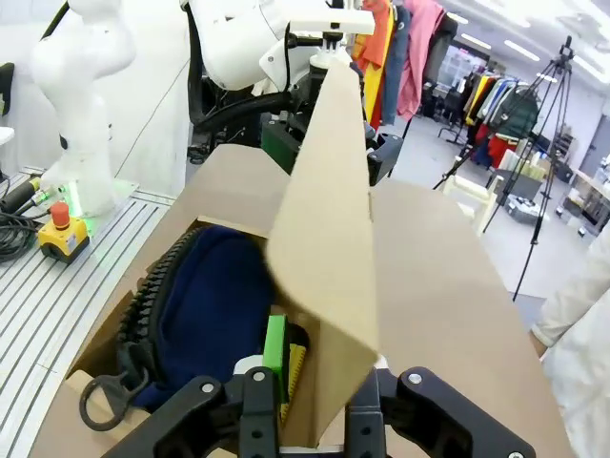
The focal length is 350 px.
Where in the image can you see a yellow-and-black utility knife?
(298, 368)

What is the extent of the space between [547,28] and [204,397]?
616.8cm

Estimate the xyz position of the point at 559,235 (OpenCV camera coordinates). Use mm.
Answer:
(2884, -9, 3173)

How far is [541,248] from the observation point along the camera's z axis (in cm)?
273.6

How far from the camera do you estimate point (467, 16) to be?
17.708 feet

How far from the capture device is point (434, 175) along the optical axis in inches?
142.63

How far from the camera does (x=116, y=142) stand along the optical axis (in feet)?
5.213

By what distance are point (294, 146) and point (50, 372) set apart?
17.75 inches

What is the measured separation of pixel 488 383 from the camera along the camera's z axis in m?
0.365

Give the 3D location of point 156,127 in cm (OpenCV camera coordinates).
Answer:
(-76.7, -55.7, 159.8)

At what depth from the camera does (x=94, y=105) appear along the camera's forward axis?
0.543 meters

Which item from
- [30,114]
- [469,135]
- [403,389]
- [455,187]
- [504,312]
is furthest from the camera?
[469,135]

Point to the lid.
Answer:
(330, 211)

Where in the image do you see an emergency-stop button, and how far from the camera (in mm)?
(60, 225), 516 mm

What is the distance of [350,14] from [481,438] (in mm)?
318

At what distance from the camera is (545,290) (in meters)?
2.169

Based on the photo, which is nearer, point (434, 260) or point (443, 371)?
point (443, 371)

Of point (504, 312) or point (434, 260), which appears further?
point (434, 260)

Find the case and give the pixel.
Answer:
(206, 305)

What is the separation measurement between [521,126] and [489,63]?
3.359m

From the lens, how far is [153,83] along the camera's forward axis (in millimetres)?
1463
